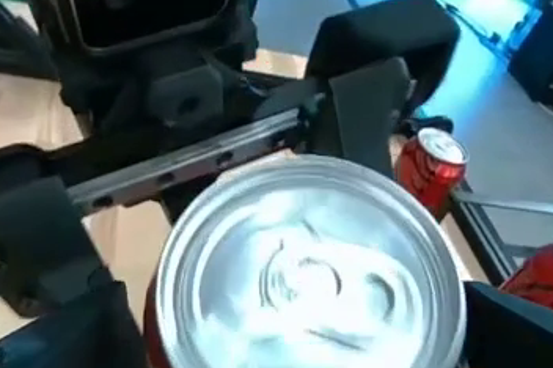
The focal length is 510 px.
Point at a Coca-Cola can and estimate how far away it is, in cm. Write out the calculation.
Position in the image: (432, 161)
Endpoints: (407, 142), (453, 186)
Size in the image = √((453 − 407)² + (186 − 142)²) = 64 px
Physical size ≈ 6.1 cm
Depth = focal length × physical size / size in the image = 510 × 6.1 / 64 = 48.6 cm
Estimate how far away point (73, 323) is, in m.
0.084
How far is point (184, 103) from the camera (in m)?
0.149
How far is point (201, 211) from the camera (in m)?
0.096
